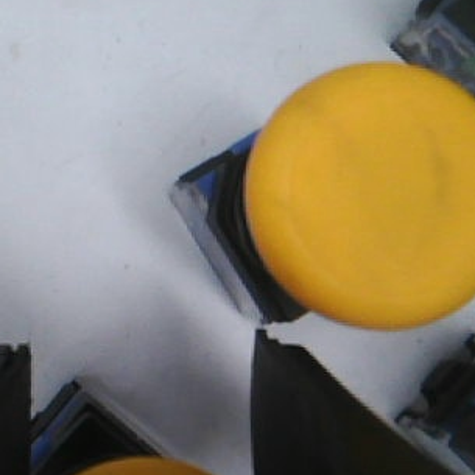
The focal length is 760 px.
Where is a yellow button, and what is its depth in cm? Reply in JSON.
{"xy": [380, 186], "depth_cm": 10.5}
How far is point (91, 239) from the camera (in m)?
0.174
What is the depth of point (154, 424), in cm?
17.2
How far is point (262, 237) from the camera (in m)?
0.107
